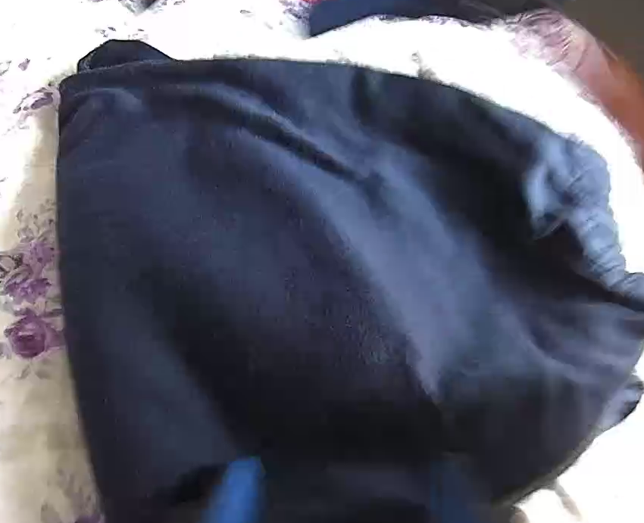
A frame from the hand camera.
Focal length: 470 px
Point to the pants, then give the depth in millimetres.
(331, 278), 129 mm
What's the camera's distance to the surface at (388, 218)? In millimetres, please. Answer in a sentence.
The camera sees the surface at (388, 218) at a depth of 157 mm.
